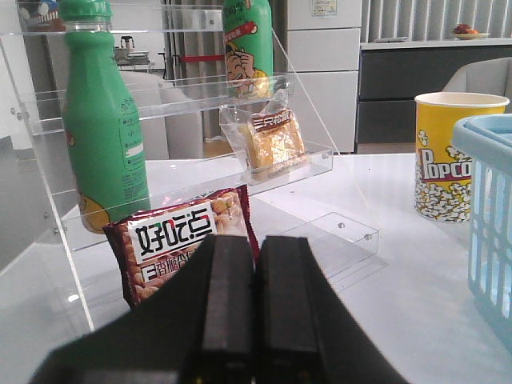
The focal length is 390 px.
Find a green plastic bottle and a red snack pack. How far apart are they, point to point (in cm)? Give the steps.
Green plastic bottle: at (100, 114), depth ≈ 34.0 cm
Red snack pack: at (154, 242), depth ≈ 34.3 cm
Difference in the image plane ≈ 12.0 cm
Depth difference = 34.3 - 34.0 = 0.3 cm
Total distance = sqrt(difference in the image plane^2 + depth difference^2) = sqrt(12.0^2 + 0.3^2) = 12.0 cm
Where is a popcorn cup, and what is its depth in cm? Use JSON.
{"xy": [443, 168], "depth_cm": 55.8}
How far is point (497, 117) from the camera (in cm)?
39.7
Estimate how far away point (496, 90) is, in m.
1.560
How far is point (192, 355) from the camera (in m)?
0.067
